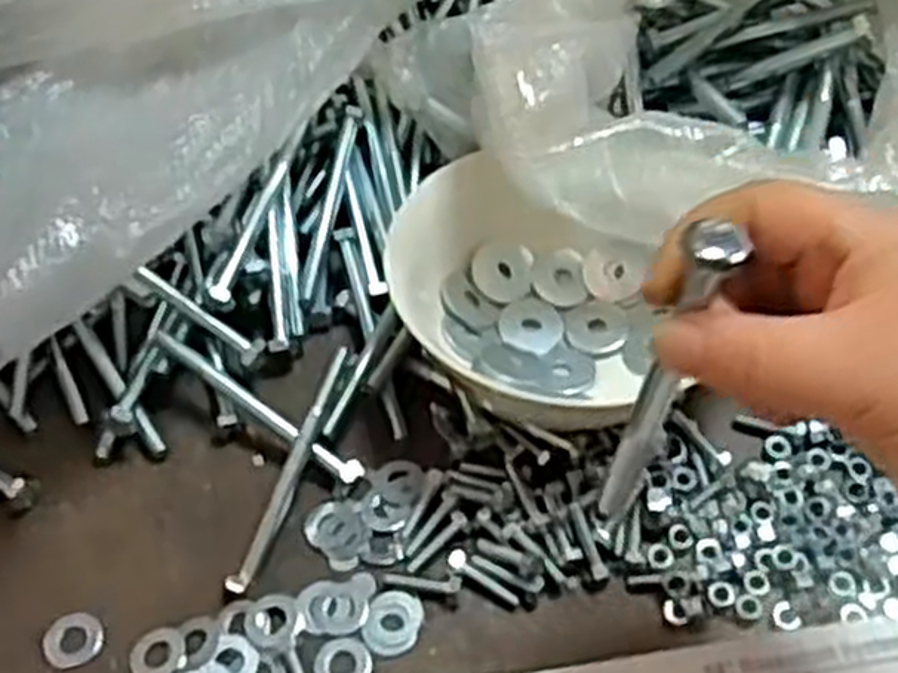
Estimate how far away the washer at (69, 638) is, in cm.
40.0
